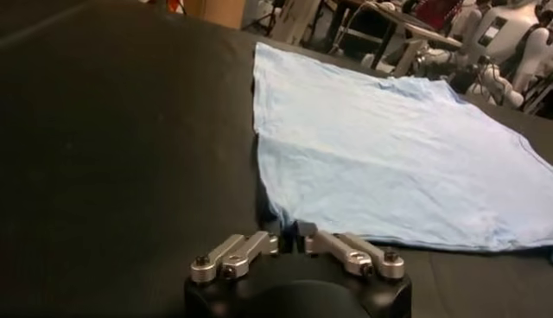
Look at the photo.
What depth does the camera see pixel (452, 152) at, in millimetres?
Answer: around 431 mm
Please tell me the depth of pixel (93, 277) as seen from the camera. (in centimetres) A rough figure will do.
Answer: around 17 cm
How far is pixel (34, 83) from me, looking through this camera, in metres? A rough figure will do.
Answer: around 0.29 m
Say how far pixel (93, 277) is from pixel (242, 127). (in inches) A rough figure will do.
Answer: around 8 in
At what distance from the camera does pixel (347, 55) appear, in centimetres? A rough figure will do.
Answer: around 377 cm
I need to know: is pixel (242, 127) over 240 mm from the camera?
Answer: yes
